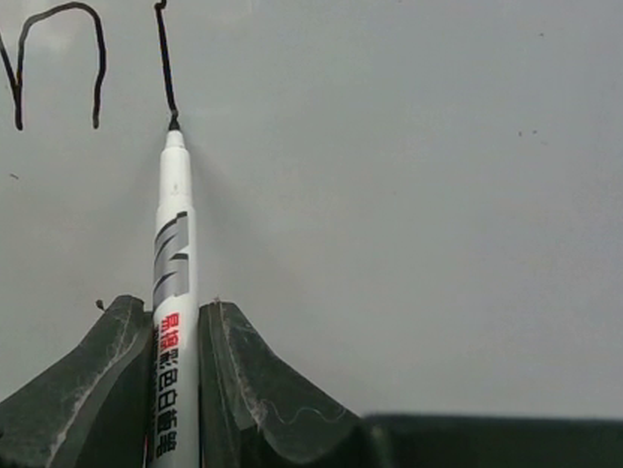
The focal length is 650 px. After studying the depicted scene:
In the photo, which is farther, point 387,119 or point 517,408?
point 517,408

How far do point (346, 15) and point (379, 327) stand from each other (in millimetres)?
96

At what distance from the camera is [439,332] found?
0.691ft

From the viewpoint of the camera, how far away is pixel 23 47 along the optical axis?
169 millimetres

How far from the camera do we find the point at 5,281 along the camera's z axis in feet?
0.682

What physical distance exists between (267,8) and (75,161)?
72mm

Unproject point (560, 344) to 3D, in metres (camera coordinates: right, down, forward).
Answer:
(0.073, 0.033, 0.210)

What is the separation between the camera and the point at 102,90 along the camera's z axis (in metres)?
0.175

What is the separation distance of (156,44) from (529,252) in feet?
0.388

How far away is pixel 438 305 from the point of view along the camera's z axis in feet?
0.675

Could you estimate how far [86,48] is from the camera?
0.170 metres

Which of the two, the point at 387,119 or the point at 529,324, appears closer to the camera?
the point at 387,119

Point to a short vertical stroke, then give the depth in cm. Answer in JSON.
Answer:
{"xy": [165, 60], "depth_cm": 17.1}

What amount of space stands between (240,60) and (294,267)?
2.56 inches

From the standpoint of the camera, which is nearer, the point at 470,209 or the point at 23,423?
the point at 23,423

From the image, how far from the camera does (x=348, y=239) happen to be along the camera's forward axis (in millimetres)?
196

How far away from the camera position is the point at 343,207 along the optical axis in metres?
0.191

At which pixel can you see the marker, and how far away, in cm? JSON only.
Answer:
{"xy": [172, 251], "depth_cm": 14.0}

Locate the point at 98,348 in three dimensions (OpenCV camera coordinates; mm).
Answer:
(-35, 19, 102)
